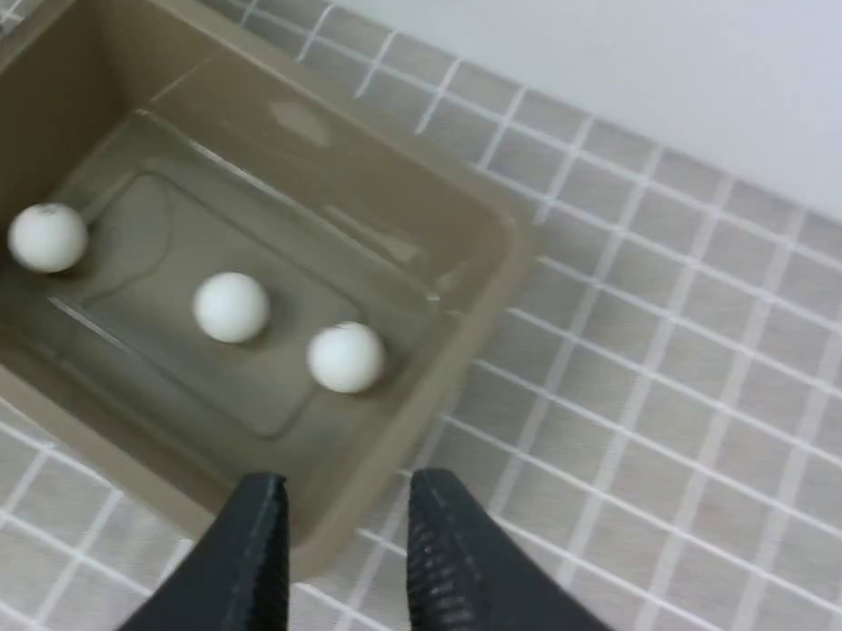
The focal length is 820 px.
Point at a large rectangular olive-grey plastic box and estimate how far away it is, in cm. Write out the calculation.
Position in the image: (305, 132)
Opposite edges: (54, 434), (302, 68)
Size in pixels = √((302 - 54)² + (434 - 68)²) = 442 px
Actual size ≈ 23.1 cm
Distance = focal length × actual size / size in pixels = 820 × 23.1 / 442 = 42.9 cm
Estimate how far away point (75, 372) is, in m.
0.485
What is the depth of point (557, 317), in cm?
50.7
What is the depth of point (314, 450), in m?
0.472
